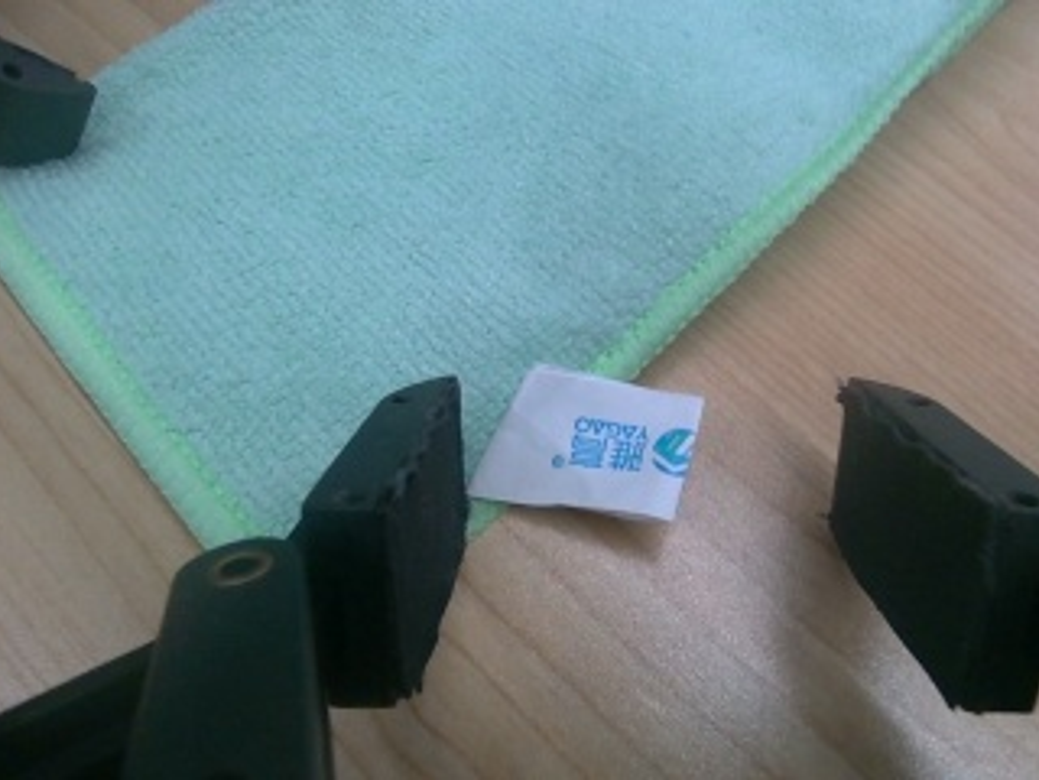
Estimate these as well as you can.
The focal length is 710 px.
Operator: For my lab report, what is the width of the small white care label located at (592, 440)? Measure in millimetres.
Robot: 25 millimetres
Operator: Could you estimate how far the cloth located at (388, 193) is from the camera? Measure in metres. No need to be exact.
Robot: 0.12 metres
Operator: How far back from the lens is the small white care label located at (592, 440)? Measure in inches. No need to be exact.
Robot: 4 inches
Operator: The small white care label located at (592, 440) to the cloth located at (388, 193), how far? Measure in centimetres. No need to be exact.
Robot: 6 centimetres
